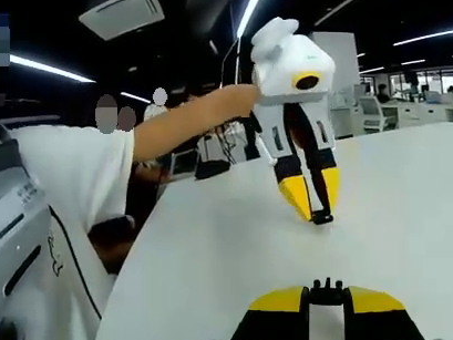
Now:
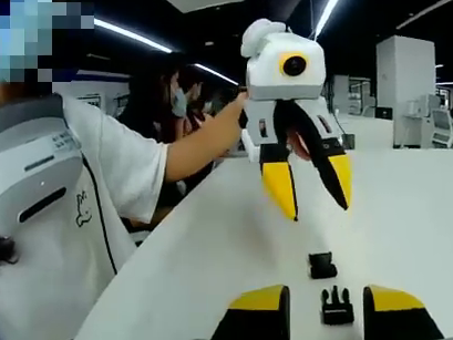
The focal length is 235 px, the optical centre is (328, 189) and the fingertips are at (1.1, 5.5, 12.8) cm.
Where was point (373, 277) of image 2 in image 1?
[353, 275]
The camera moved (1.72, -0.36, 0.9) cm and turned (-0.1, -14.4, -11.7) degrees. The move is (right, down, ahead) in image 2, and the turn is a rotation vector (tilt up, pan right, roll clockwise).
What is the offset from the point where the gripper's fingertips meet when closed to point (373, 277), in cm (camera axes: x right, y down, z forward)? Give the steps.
Match in image 1: (353, 275)
Lens distortion: too large to triangulate
Depth ≈ 17.5 cm
Right of the camera ≈ 3.6 cm
Down from the camera ≈ 7.0 cm
From the fingertips = (right, down, depth) − fingertips = (3.6, 7.0, 17.5) − (1.1, 5.5, 12.8) = (2.5, 1.5, 4.7) cm
Between the fingers? no
